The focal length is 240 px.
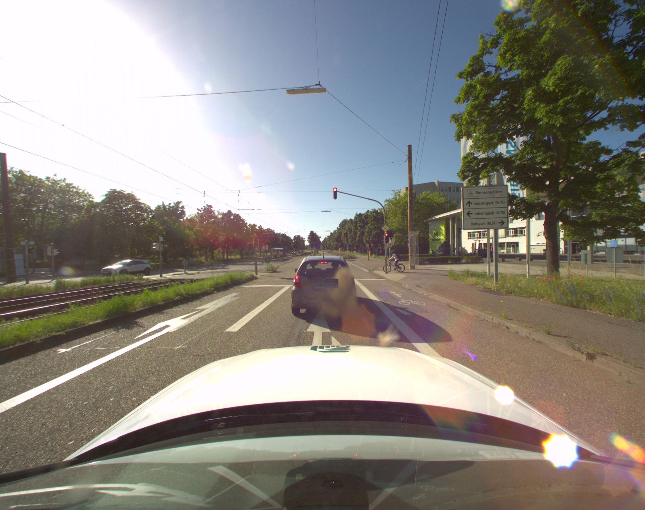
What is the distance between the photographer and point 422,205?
5453 centimetres

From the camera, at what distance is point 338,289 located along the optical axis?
5793mm

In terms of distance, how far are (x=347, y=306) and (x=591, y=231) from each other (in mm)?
14425

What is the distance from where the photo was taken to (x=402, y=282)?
12.5 m

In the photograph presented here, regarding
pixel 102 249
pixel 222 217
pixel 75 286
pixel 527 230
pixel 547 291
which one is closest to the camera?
pixel 547 291

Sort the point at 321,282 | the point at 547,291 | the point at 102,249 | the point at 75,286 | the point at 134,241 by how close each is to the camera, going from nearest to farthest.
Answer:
the point at 321,282 < the point at 547,291 < the point at 75,286 < the point at 102,249 < the point at 134,241

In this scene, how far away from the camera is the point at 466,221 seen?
33.2 ft

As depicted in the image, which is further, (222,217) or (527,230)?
(222,217)

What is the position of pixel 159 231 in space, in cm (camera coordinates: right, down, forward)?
(-2857, -365, 4117)

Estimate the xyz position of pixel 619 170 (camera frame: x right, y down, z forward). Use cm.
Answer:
(982, -274, 811)

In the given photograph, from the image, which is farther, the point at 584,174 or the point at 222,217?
the point at 222,217

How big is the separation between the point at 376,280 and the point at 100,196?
150ft

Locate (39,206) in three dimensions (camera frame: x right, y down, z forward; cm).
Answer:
(-4701, -767, 3942)

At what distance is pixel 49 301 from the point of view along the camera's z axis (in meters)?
9.03

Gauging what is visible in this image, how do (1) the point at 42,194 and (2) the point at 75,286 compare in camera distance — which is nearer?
(2) the point at 75,286

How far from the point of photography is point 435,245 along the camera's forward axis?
166 feet

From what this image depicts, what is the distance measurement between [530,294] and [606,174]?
17.8ft

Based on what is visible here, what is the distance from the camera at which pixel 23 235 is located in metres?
38.1

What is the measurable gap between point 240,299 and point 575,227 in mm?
14642

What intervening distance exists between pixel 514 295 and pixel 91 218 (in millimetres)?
49532

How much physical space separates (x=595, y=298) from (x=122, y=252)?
170 ft

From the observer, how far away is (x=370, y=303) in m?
7.68

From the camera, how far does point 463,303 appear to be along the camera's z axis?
273 inches
